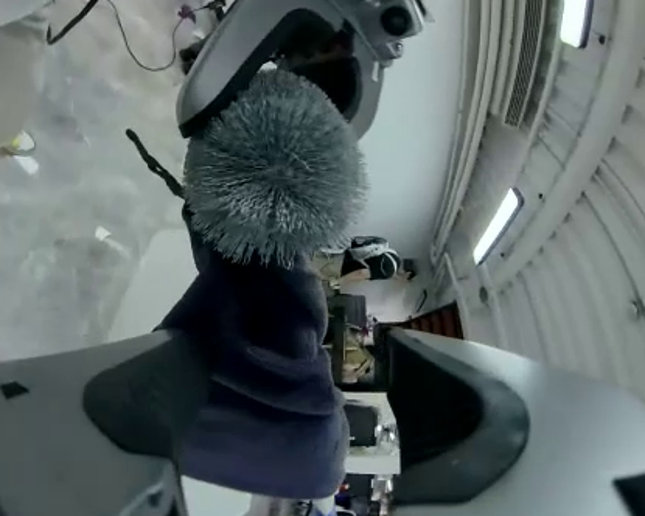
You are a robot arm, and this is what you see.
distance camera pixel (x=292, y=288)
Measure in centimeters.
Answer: 10 cm
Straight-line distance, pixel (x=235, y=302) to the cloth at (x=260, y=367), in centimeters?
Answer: 3 cm
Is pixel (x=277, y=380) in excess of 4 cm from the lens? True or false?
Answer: true
